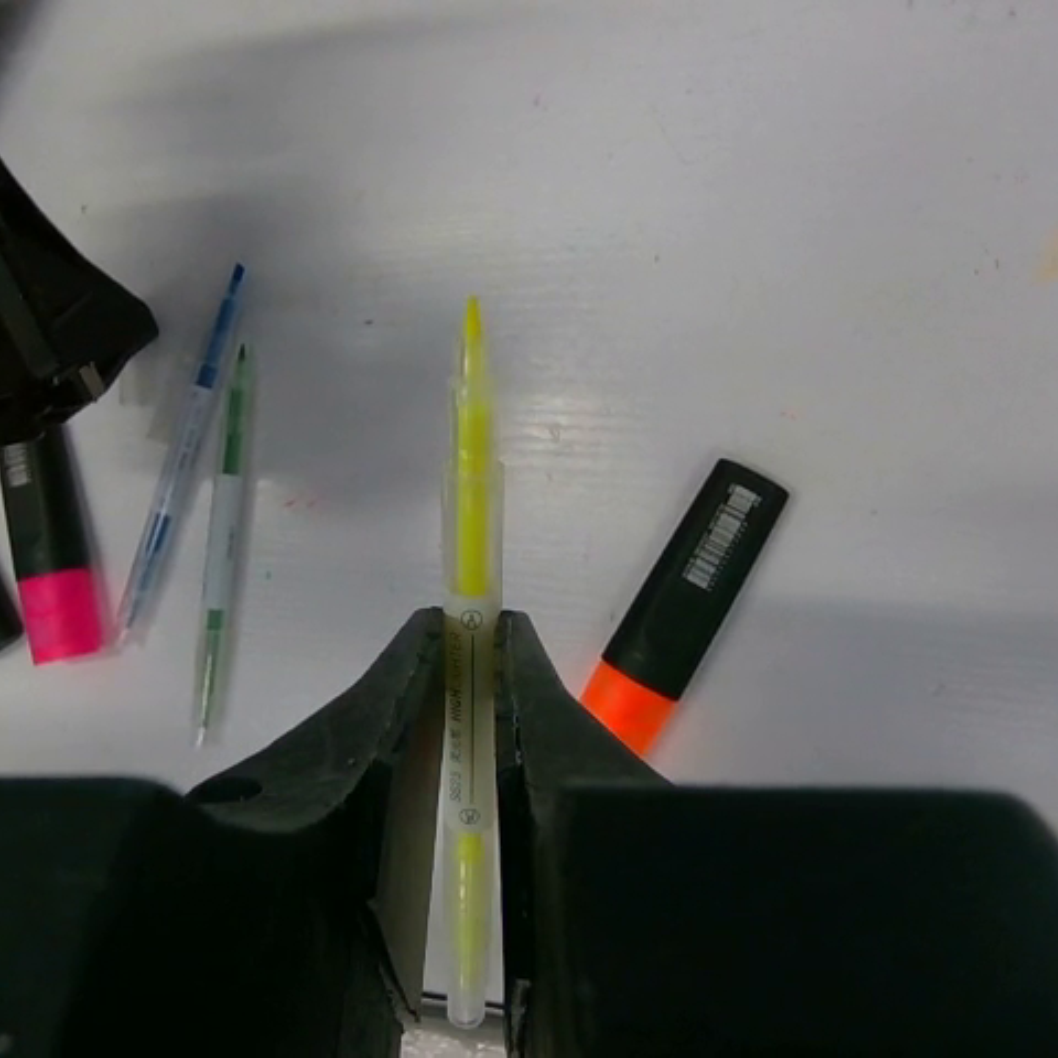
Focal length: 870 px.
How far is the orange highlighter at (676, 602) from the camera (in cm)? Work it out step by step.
Physical size ≈ 2.6 cm
Endpoints: (644, 584), (719, 626)
Size in the image = √((719 − 644)² + (626 − 584)²) = 86 px
Depth = focal length × physical size / size in the image = 870 × 2.6 / 86 = 26.3 cm
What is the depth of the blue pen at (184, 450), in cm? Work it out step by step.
Physical size ≈ 14.4 cm
Endpoints: (126, 639), (242, 267)
Size in the image = √((242 − 126)² + (639 − 267)²) = 390 px
Depth = focal length × physical size / size in the image = 870 × 14.4 / 390 = 32.1 cm
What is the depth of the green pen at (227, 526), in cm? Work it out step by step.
Physical size ≈ 14.4 cm
Endpoints: (203, 744), (247, 352)
Size in the image = √((247 − 203)² + (744 − 352)²) = 394 px
Depth = focal length × physical size / size in the image = 870 × 14.4 / 394 = 31.8 cm
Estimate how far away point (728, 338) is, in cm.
26.9
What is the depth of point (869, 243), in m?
0.258
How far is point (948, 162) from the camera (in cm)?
25.2
